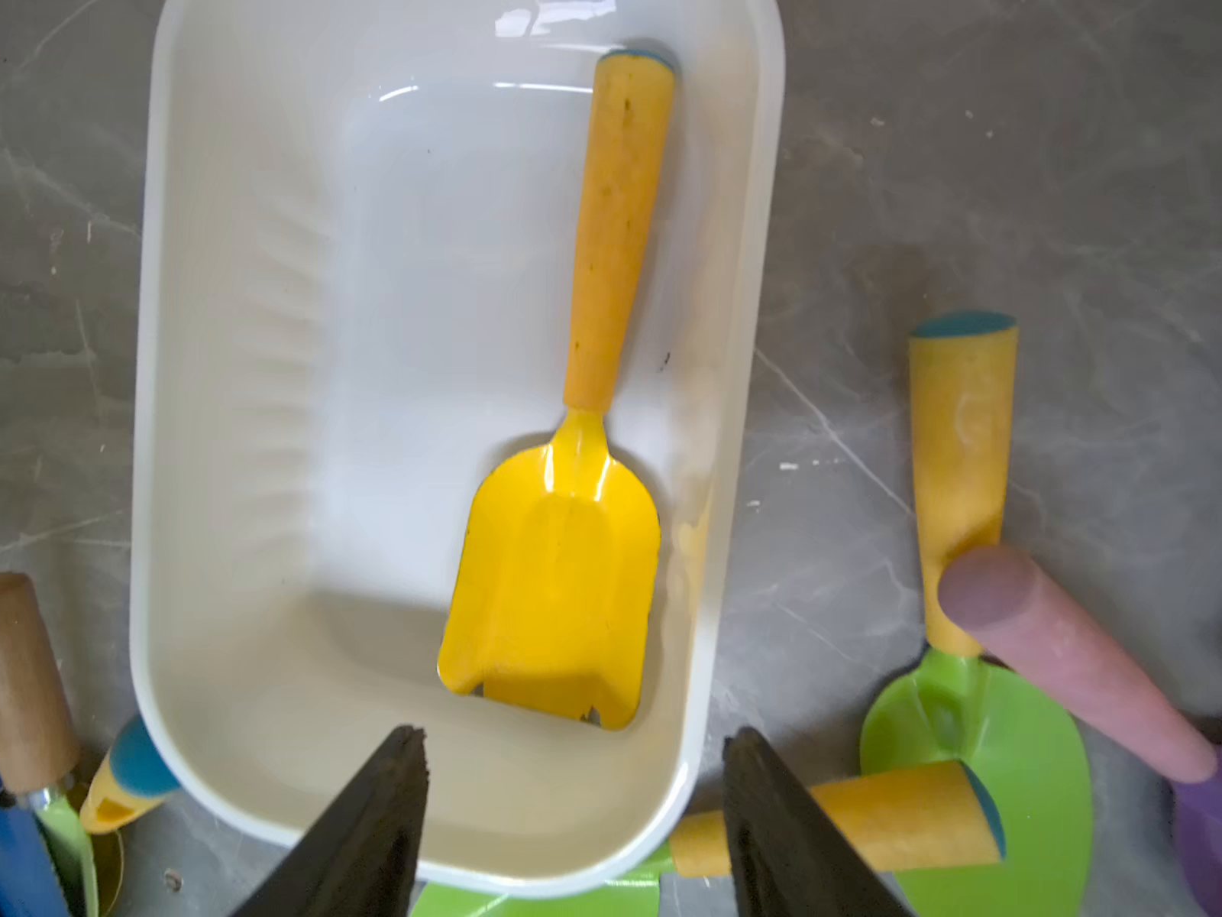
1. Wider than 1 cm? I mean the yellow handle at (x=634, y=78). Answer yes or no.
yes
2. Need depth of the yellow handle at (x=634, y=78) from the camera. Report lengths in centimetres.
15.1 cm
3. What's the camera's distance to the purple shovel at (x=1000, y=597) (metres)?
0.140 m
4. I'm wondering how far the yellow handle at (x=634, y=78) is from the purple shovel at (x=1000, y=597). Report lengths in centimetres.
17.1 cm
